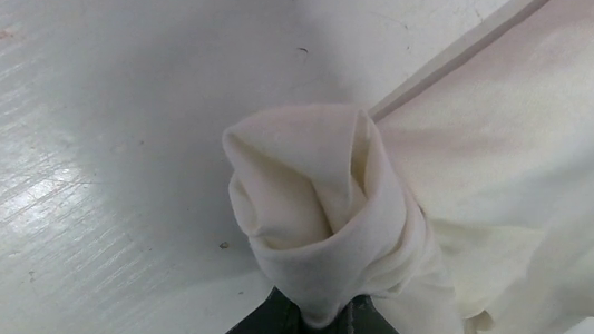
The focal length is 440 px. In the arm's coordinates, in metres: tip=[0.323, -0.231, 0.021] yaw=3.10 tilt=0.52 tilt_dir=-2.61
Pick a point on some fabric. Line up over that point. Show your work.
Fabric: pixel (549, 159)
Spot straight below the gripper: (315, 257)
Gap right in the picture ≈ 0.089 m
Gap up in the picture ≈ 0.029 m
Picture right, in the arm's axes = (cos(yaw), sin(yaw)) = (cos(3.10), sin(3.10)) = (-0.999, 0.042)
Picture up, in the arm's axes = (-sin(yaw), cos(yaw)) = (-0.042, -0.999)
Move = gap right × picture right + gap up × picture up = 0.089 × (-0.999, 0.042) + 0.029 × (-0.042, -0.999) = (-0.090, -0.025) m
New position = tip + move = (0.323, -0.231) + (-0.090, -0.025) = (0.233, -0.256) m
Distance to move = √((-0.090)² + (-0.025)²) = 0.093 m
Lined up before moving (within 0.02 m)? 0.093 ≥ 0.02, so no
